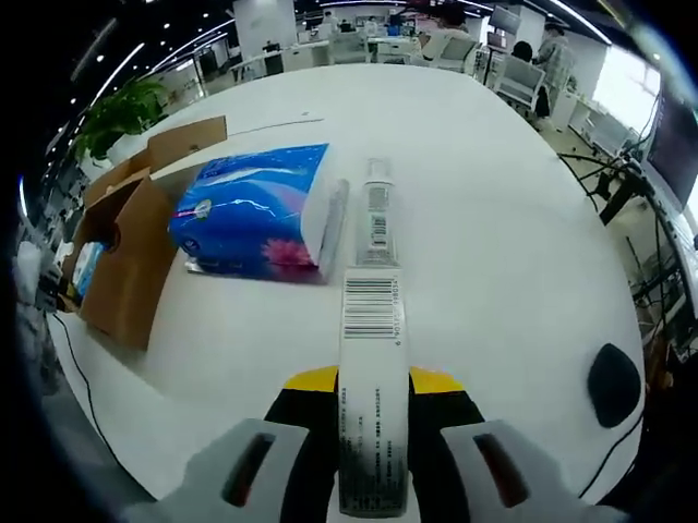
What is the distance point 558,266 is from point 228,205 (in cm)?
29.9

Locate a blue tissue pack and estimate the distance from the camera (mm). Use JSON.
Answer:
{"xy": [253, 227], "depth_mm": 138}

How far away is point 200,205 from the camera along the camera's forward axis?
5.50 inches

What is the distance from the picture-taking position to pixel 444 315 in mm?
157

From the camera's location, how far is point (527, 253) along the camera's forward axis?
18.2 centimetres

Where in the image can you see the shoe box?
(125, 245)

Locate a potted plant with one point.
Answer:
(122,118)

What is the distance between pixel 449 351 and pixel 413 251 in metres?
0.08

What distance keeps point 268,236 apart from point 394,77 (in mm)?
622

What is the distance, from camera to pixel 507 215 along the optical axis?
20.6 centimetres

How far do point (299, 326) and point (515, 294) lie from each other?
17.3 centimetres

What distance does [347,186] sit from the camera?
0.738ft

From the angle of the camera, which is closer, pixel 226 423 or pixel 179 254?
pixel 226 423

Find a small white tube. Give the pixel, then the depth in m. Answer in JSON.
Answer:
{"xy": [378, 222], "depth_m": 0.157}

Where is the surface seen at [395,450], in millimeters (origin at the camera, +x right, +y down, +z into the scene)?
(11, 70, 66)

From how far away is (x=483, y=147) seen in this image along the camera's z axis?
275 millimetres

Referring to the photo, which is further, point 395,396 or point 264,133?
point 264,133

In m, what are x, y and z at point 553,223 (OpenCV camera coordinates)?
(0.221, -0.051, 0.202)

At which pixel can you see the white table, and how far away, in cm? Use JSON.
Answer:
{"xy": [490, 251], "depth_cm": 18.3}

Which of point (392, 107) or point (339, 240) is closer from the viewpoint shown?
point (339, 240)

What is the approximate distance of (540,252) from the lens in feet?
0.60

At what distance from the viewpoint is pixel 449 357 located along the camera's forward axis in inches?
5.56

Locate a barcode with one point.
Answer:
(371,327)
